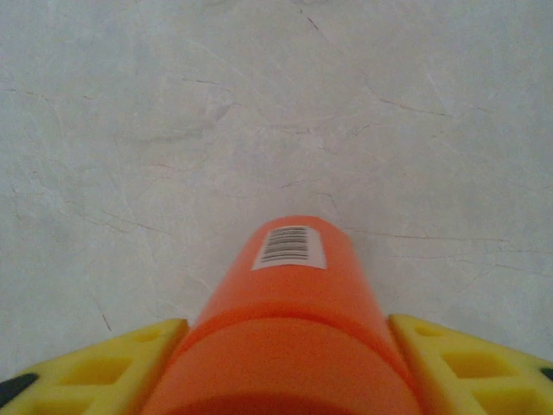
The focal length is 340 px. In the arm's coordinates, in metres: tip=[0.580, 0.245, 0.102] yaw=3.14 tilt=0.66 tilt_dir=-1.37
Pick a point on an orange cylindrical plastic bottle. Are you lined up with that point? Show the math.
Orange cylindrical plastic bottle: at (289, 277)
Where the gripper would land if it went straight down: (277, 336)
Error right in the picture ≈ 0.006 m
Error up in the picture ≈ 0.016 m
Picture right, in the arm's axes = (cos(yaw), sin(yaw)) = (cos(3.14), sin(3.14)) = (-1.000, 0.002)
Picture up, in the arm's axes = (-sin(yaw), cos(yaw)) = (-0.002, -1.000)
Move = error right * picture right + error up * picture up = 0.006 * (-1.000, 0.002) + 0.016 * (-0.002, -1.000) = (-0.006, -0.016) m
New position = tip + move = (0.580, 0.245) + (-0.006, -0.016) = (0.574, 0.229) m
Length of the move = sqrt((-0.006)^2 + (-0.016)^2) = 0.017 m
Lined up (within 0.02 m)? 0.017 < 0.02, so yes
